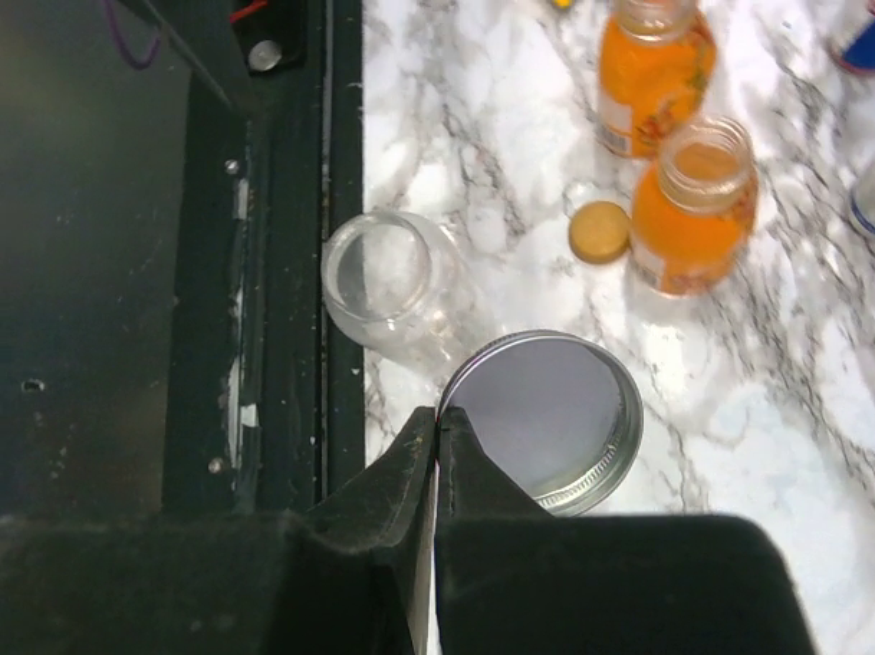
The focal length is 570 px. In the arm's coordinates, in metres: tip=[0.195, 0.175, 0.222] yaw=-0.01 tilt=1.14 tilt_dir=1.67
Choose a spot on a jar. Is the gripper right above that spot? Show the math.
Jar: pixel (694, 204)
Going straight down, the gripper lands at: (534, 464)
Offset right in the picture ≈ 0.091 m
Offset up in the picture ≈ 0.109 m
Picture right, in the arm's axes = (cos(yaw), sin(yaw)) = (cos(-0.01), sin(-0.01)) = (1.000, -0.010)
Picture up, in the arm's axes = (-sin(yaw), cos(yaw)) = (0.010, 1.000)
Move = offset right · picture right + offset up · picture up = 0.091 · (1.000, -0.010) + 0.109 · (0.010, 1.000) = (0.092, 0.108) m
Goal = tip + move = (0.195, 0.175) + (0.092, 0.108) = (0.287, 0.283) m
Length of the move = √(0.092² + 0.108²) = 0.142 m
Lined up (within 0.02 m)? 0.142 ≥ 0.02, so no
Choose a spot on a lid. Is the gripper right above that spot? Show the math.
Lid: pixel (551, 402)
Going straight down, the gripper lands at: (534, 464)
Offset right in the picture ≈ 0.029 m
Offset up in the picture ≈ 0.004 m
Picture right, in the arm's axes = (cos(yaw), sin(yaw)) = (cos(-0.01), sin(-0.01)) = (1.000, -0.010)
Picture up, in the arm's axes = (-sin(yaw), cos(yaw)) = (0.010, 1.000)
Move = offset right · picture right + offset up · picture up = 0.029 · (1.000, -0.010) + 0.004 · (0.010, 1.000) = (0.029, 0.004) m
Goal = tip + move = (0.195, 0.175) + (0.029, 0.004) = (0.224, 0.179) m
Length of the move = √(0.029² + 0.004²) = 0.029 m
Lined up (within 0.02 m)? 0.029 ≥ 0.02, so no
